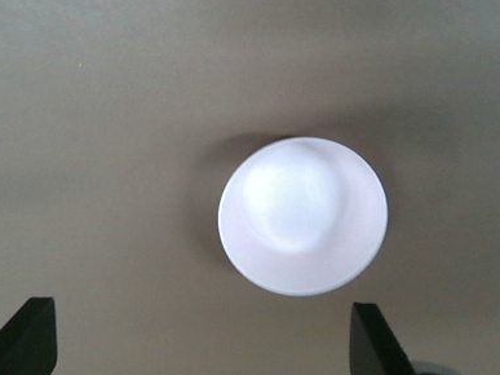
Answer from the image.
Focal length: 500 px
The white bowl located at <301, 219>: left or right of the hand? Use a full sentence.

The white bowl located at <301, 219> lies to the gripper's right.

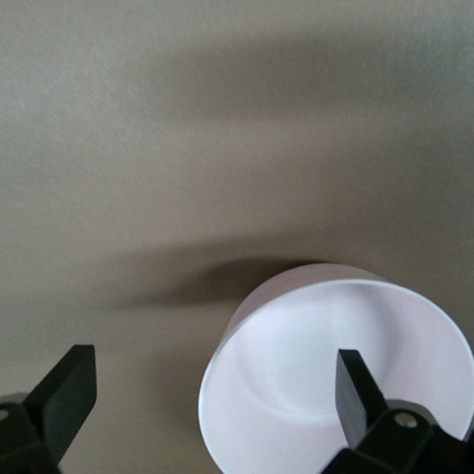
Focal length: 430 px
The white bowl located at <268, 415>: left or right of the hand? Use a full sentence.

The white bowl located at <268, 415> lies to the gripper's right.

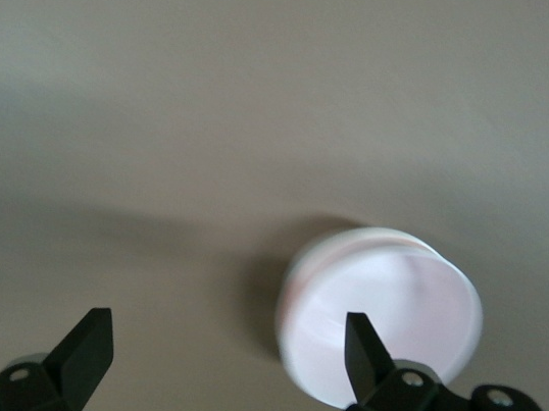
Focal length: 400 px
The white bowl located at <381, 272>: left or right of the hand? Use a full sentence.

The white bowl located at <381, 272> lies to the gripper's right.

